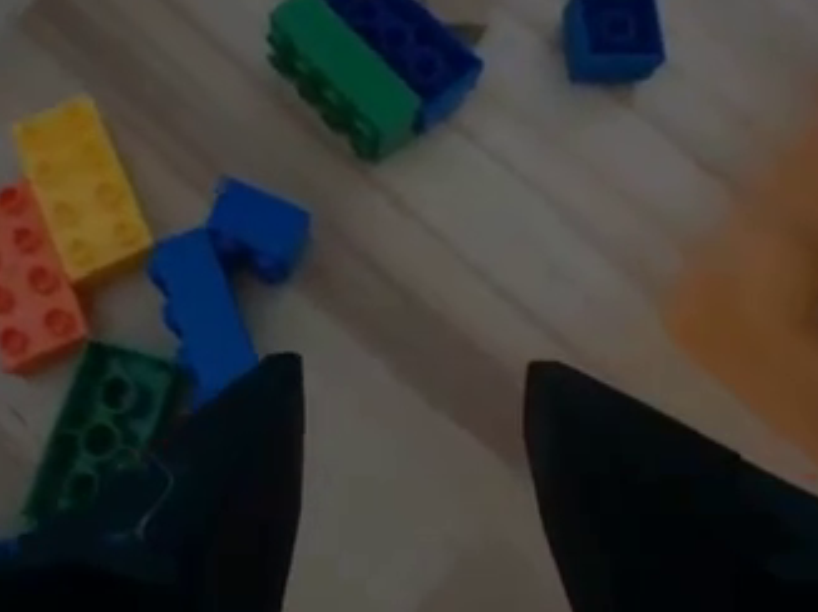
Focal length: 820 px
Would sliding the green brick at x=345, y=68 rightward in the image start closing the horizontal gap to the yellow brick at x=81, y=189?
No.
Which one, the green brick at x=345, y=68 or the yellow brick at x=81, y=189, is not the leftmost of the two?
The green brick.
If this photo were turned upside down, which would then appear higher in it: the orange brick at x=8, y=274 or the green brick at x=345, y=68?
The orange brick.
